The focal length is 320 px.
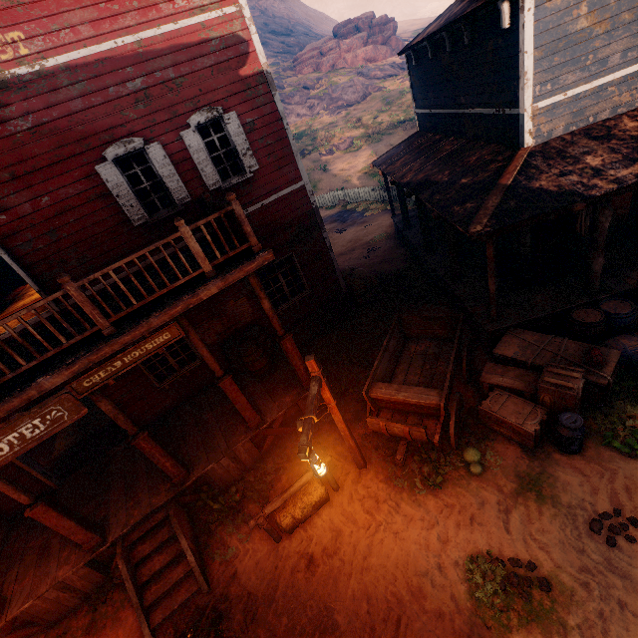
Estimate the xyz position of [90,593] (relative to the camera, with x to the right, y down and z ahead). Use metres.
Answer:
(-4.93, 5.92, 6.88)

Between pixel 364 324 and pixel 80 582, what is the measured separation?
31.5 ft

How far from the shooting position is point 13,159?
246 inches

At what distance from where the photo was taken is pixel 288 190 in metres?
9.27

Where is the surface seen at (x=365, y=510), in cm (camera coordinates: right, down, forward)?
(93, 386, 642)

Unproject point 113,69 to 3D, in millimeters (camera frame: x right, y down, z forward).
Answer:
(-4237, -5140, 6566)

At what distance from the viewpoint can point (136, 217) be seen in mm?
7551

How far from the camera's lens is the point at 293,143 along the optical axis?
890 cm

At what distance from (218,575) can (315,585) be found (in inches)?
82.5

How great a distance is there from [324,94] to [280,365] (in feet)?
144

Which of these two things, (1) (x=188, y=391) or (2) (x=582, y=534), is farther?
(1) (x=188, y=391)

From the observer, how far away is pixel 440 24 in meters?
9.38

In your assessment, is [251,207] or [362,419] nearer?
[362,419]

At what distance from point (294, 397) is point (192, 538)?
3683mm

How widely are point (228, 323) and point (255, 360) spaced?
5.14ft

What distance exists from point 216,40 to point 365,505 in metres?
10.7

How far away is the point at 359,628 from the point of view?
505 cm

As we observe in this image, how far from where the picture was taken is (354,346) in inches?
417

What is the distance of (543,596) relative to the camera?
15.2 feet

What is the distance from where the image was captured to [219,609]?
592 centimetres

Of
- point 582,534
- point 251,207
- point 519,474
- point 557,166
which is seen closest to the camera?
point 582,534

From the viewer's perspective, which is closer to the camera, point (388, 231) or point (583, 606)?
point (583, 606)

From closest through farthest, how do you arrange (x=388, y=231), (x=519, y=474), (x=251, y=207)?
(x=519, y=474) < (x=251, y=207) < (x=388, y=231)
